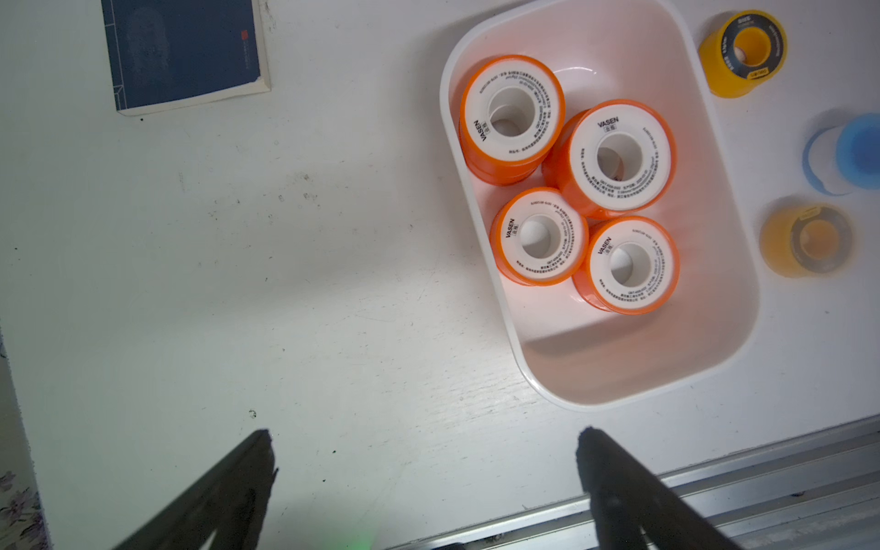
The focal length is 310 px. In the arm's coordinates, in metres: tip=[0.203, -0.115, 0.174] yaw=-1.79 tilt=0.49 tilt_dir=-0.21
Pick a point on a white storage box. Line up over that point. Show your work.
White storage box: at (633, 362)
Going straight down, the gripper lands at: (437, 340)
Error right in the image ~ 0.144 m
Error up in the image ~ -0.010 m
Image right, in the arm's axes = (cos(yaw), sin(yaw)) = (cos(-1.79), sin(-1.79)) = (-0.217, -0.976)
Image up, in the arm's axes = (-sin(yaw), cos(yaw)) = (0.976, -0.217)
Move = error right * image right + error up * image up = 0.144 * (-0.217, -0.976) + (-0.010) * (0.976, -0.217) = (-0.041, -0.138) m
Goal = tip + move = (0.203, -0.115) + (-0.041, -0.138) = (0.162, -0.253) m
Length of the move = sqrt((-0.041)**2 + (-0.138)**2) = 0.144 m
Already lined up (within 0.02 m)? 0.144 >= 0.02, so no
